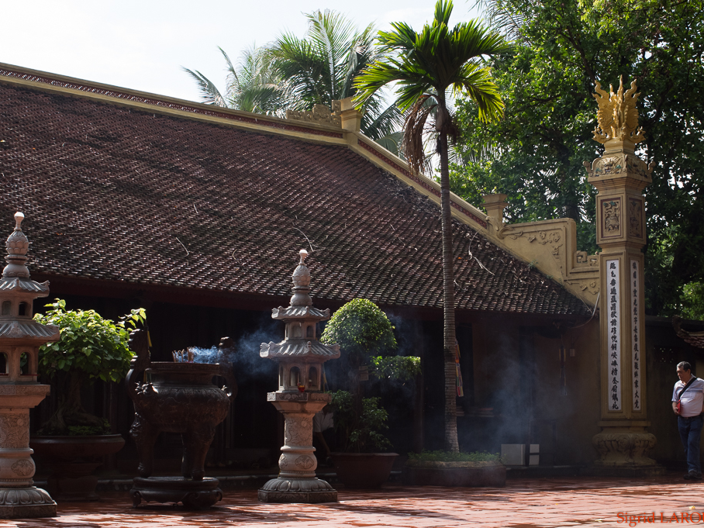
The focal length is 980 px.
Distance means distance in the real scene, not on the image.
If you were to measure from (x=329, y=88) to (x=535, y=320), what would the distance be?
1447 cm

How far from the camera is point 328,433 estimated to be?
14484mm

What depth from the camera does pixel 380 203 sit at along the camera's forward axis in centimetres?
1755

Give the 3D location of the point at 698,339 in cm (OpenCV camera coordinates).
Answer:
(577, 125, 1630)

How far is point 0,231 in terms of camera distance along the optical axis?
1152 cm

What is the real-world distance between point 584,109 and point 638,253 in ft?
18.6

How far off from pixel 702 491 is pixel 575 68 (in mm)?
11271

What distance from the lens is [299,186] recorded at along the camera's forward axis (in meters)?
16.9

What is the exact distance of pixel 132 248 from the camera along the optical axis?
12523 millimetres

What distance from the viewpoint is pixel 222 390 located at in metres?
9.27

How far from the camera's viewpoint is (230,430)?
13586 mm

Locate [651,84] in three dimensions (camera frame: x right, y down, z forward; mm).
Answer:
(6024, -3600, 19672)

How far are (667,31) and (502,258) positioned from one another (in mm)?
6251

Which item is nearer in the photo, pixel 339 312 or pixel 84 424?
pixel 84 424

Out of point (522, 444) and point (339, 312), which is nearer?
point (339, 312)

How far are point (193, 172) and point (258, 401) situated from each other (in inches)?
158

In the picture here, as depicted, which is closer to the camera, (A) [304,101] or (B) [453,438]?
(B) [453,438]

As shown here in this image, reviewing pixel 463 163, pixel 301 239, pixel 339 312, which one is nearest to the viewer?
pixel 339 312

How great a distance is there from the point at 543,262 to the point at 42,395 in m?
11.2

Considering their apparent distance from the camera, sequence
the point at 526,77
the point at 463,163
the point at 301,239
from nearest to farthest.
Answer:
the point at 301,239 < the point at 526,77 < the point at 463,163

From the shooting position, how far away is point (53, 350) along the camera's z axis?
364 inches

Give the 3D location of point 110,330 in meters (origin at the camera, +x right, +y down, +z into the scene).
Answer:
(-2.36, 0.65, 9.55)

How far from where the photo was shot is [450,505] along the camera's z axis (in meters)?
9.34
